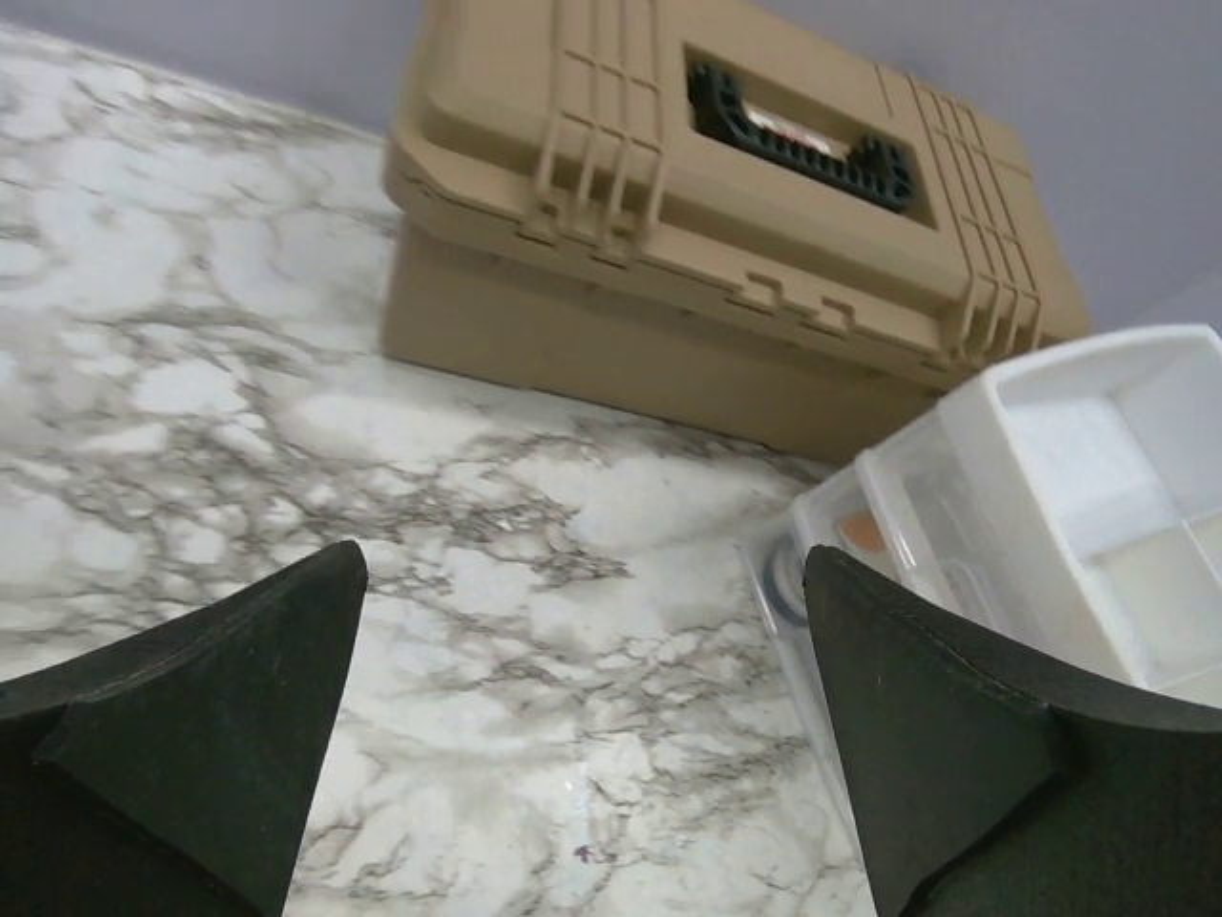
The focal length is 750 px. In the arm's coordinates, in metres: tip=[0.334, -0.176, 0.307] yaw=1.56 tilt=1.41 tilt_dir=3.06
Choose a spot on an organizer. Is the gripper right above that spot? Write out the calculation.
Organizer: pixel (1070, 478)
Where the gripper would land: (360, 768)
Offset right in the image ≈ 0.319 m
Offset up in the image ≈ 0.138 m
Image right, in the arm's axes = (cos(yaw), sin(yaw)) = (cos(1.56), sin(1.56)) = (0.011, 1.000)
Image up, in the arm's axes = (-sin(yaw), cos(yaw)) = (-1.000, 0.011)
Move = offset right × image right + offset up × image up = 0.319 × (0.011, 1.000) + 0.138 × (-1.000, 0.011) = (-0.134, 0.321) m
Target = tip + move = (0.334, -0.176) + (-0.134, 0.321) = (0.200, 0.145) m
Distance to move = √((-0.134)² + 0.321²) = 0.348 m
Lined up (within 0.02 m)? 0.348 ≥ 0.02, so no
